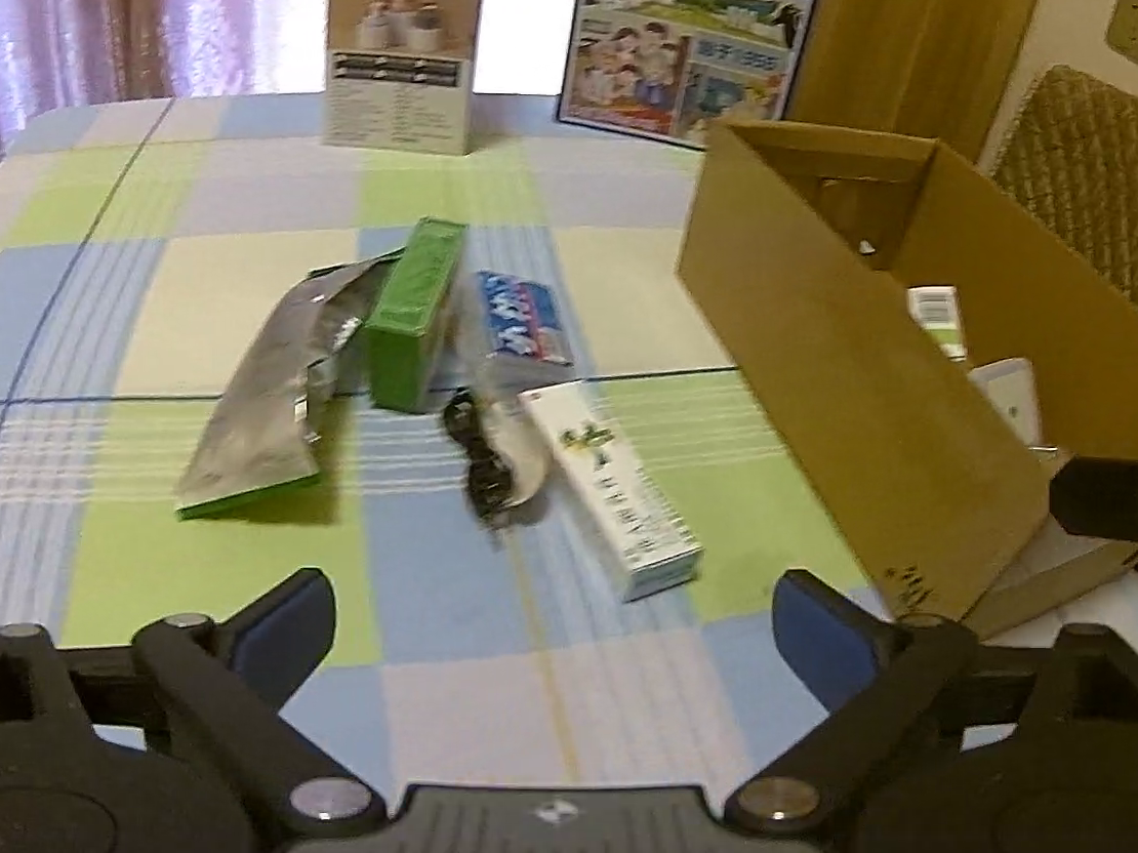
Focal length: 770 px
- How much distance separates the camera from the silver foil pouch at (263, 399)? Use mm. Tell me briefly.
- The silver foil pouch at (263, 399) sits 346 millimeters from the camera.
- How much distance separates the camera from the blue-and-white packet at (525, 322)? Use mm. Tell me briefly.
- The blue-and-white packet at (525, 322) sits 436 millimeters from the camera.
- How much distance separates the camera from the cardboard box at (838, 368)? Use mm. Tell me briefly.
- The cardboard box at (838, 368) sits 384 millimeters from the camera.
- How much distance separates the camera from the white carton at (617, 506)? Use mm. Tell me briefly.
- The white carton at (617, 506) sits 358 millimeters from the camera.
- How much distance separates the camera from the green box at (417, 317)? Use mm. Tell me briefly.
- The green box at (417, 317) sits 395 millimeters from the camera.
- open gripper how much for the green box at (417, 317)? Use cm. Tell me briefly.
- A grasp on the green box at (417, 317) requires a jaw opening of about 3.8 centimeters.
